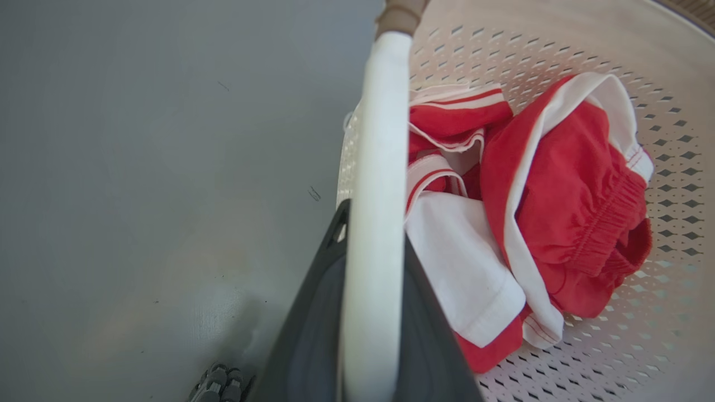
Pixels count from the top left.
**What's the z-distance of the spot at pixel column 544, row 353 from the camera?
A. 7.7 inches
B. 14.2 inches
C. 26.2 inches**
A.

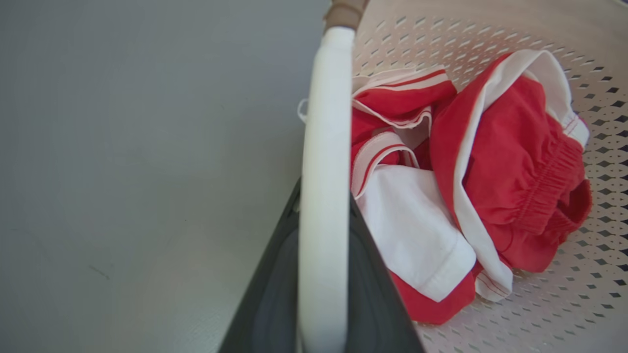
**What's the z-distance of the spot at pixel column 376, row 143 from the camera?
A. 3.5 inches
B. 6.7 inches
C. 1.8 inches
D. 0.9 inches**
B.

